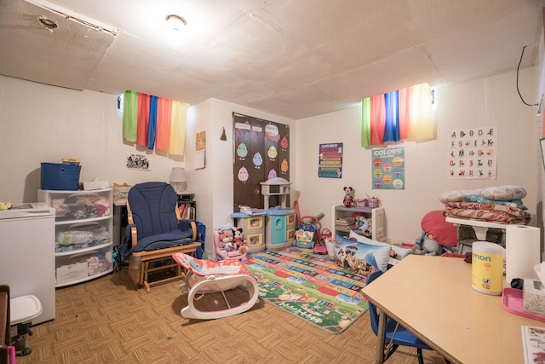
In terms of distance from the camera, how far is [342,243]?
3.28m

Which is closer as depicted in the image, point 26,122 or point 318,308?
point 318,308

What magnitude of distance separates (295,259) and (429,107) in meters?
2.73

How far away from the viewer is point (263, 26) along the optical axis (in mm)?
1959

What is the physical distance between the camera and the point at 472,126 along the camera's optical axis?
118 inches

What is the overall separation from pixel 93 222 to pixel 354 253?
3.21 metres

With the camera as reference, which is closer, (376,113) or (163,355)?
(163,355)

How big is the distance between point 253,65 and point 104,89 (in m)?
2.15

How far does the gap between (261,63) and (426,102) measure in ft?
7.27

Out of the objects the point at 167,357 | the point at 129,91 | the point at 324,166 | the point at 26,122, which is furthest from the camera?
the point at 324,166

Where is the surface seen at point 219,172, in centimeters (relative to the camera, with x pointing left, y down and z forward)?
(80, -14, 373)

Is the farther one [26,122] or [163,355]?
[26,122]

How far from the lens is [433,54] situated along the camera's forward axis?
2387mm

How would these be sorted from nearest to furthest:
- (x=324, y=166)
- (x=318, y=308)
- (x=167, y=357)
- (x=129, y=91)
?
(x=167, y=357)
(x=318, y=308)
(x=129, y=91)
(x=324, y=166)

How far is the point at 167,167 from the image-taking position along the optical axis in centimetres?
402

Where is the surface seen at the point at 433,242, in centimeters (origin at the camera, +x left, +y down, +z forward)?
(-186, 70, 287)

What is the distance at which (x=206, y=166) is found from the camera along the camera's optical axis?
3748mm

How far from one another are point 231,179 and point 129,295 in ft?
6.52

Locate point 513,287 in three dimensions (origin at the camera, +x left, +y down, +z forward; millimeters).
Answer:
(-1041, 457, 1072)

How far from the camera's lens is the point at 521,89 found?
2.69 m

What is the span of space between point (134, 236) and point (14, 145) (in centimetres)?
179

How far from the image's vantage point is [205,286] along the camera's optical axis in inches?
94.9

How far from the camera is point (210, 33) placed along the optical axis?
6.72 ft
